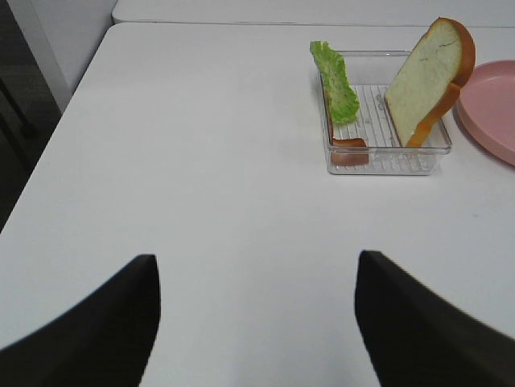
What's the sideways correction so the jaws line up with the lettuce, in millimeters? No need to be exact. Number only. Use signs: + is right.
121
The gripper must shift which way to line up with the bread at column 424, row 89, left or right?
right
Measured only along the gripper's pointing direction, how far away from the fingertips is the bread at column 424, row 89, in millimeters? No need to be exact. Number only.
365
